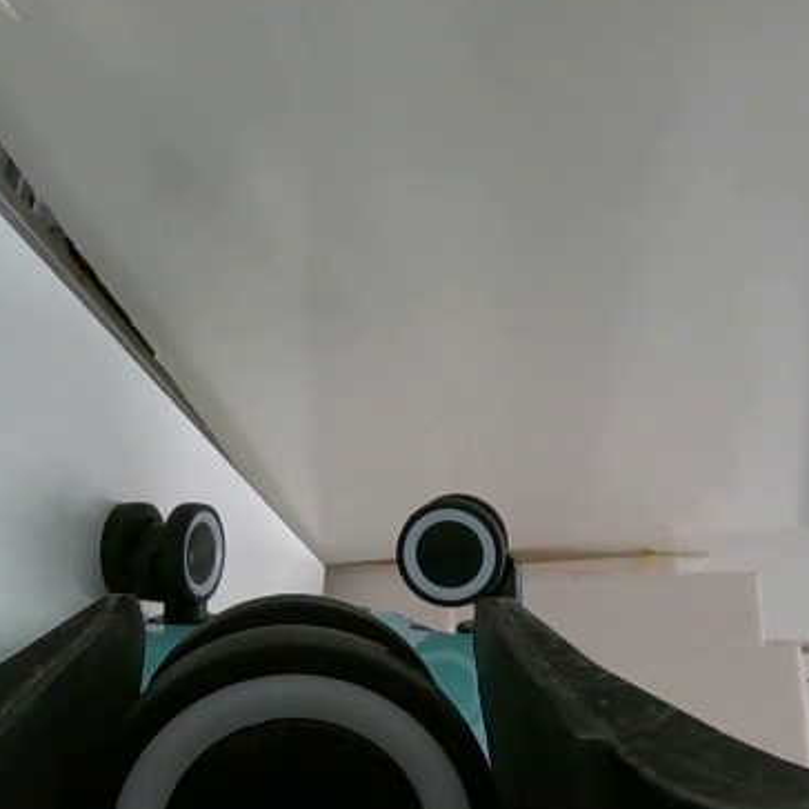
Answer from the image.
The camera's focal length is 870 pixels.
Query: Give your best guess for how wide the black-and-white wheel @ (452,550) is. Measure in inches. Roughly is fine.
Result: 2in
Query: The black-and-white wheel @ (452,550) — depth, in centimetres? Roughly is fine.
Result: 43cm
